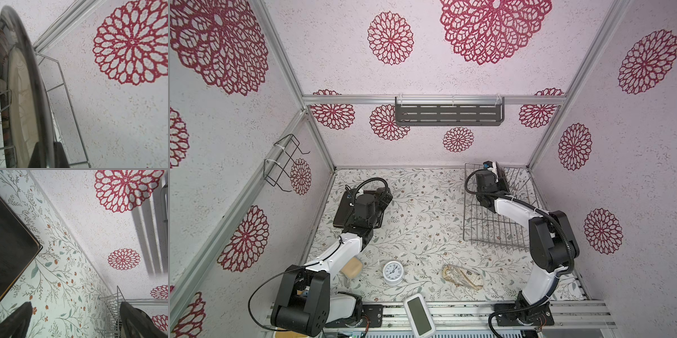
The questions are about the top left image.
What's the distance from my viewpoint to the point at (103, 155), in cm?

40.4 cm.

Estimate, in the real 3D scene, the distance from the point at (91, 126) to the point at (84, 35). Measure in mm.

277 mm.

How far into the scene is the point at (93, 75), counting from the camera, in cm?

41.6 cm.

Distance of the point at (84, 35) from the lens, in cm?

42.6 cm.

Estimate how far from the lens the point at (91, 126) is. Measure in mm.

418 mm.

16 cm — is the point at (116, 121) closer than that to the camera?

No.

